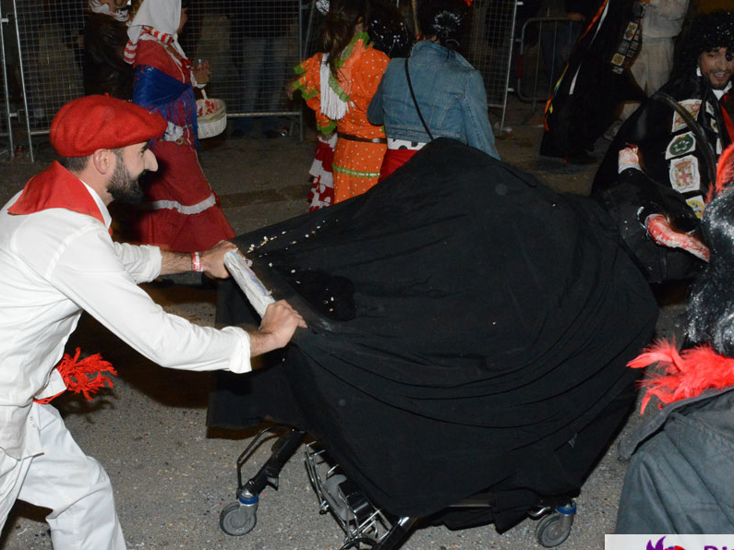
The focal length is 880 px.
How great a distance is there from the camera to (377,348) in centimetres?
263

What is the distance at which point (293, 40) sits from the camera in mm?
9255

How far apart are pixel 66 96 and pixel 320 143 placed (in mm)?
4255

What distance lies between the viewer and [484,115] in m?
4.64

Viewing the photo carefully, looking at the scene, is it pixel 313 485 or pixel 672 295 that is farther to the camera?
pixel 672 295

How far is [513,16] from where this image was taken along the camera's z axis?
368 inches

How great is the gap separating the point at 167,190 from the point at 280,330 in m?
3.30

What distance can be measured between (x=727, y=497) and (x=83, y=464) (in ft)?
6.74

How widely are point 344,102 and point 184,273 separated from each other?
90.5 inches

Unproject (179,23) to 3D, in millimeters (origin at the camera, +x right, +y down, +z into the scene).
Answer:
(-1241, -1669, 5746)

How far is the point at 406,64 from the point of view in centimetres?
473

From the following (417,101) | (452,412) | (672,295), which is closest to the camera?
(452,412)

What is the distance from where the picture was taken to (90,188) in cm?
267

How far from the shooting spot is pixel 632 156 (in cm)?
431

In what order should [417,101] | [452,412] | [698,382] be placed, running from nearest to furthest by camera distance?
[698,382]
[452,412]
[417,101]

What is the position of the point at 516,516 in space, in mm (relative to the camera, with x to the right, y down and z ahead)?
(519, 843, 3156)

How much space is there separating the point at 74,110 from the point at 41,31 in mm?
6630

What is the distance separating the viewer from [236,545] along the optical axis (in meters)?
3.61

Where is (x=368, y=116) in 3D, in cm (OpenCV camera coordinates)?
(1, -90, 504)

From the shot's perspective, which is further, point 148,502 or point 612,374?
point 148,502

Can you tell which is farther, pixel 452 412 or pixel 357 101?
pixel 357 101

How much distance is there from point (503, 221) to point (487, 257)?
14cm

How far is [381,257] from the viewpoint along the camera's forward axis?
9.58ft
